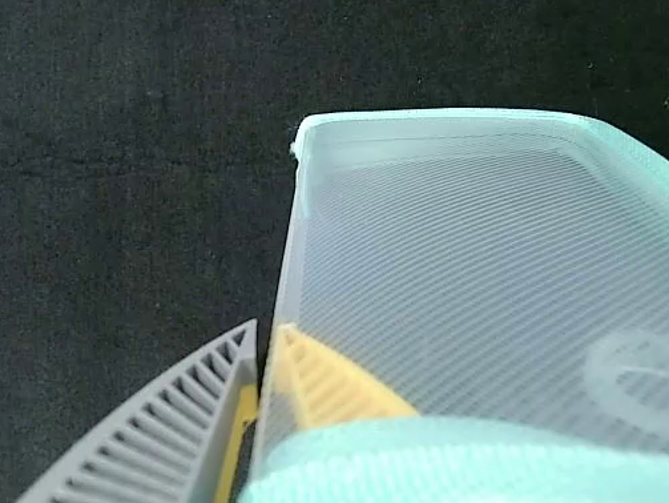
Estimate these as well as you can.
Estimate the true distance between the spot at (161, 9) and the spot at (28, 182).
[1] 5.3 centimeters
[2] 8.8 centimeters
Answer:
[2] 8.8 centimeters
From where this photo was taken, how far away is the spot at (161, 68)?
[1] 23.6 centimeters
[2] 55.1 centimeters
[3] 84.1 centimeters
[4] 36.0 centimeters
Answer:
[1] 23.6 centimeters
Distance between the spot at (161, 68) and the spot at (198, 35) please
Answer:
2.0 centimeters.
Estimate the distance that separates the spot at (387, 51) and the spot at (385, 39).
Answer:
0.5 centimeters.
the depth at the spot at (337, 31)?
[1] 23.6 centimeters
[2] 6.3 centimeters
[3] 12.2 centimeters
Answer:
[1] 23.6 centimeters
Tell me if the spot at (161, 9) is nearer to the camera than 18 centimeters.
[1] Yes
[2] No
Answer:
[2] No
